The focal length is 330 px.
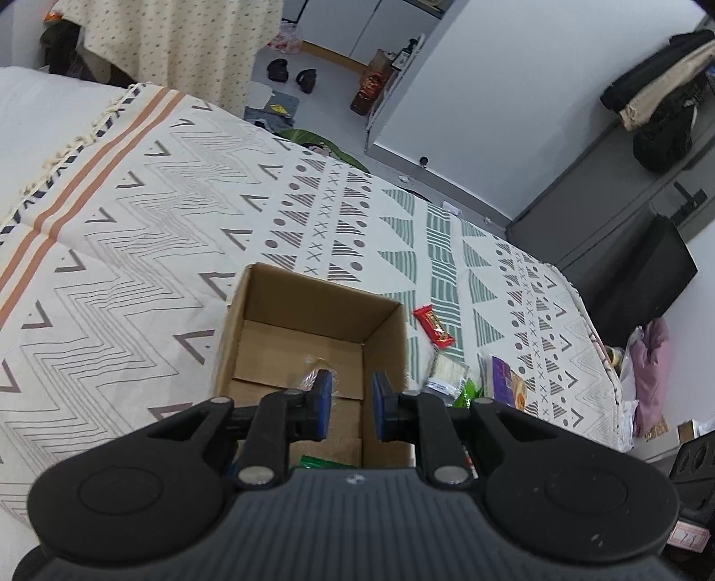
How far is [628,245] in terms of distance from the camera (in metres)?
0.659

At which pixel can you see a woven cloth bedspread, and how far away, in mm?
[134,250], 336 mm

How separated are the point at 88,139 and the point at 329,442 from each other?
584 mm

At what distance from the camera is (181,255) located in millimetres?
361

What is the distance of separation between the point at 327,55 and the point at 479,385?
2.566m

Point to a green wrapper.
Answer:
(320, 463)

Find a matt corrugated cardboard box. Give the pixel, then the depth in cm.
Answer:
(313, 322), 35.5 cm

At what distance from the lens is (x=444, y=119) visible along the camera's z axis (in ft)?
4.365

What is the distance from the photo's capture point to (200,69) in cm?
56.3

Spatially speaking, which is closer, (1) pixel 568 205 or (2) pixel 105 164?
(2) pixel 105 164

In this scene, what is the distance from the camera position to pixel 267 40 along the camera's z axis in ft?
2.228

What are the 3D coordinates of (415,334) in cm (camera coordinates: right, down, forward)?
(8.6, 5.0, 45.9)

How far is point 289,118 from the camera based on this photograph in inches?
55.60

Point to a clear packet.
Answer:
[311,380]

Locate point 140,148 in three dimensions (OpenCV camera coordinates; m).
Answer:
(-0.347, -0.242, 0.417)

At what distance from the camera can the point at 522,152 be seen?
138.8 cm

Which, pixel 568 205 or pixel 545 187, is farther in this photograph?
pixel 545 187

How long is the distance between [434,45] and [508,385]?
1.347 metres

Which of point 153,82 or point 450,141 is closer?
point 153,82

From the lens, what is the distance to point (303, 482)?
0.189 ft

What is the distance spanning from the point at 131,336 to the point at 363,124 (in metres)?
1.747
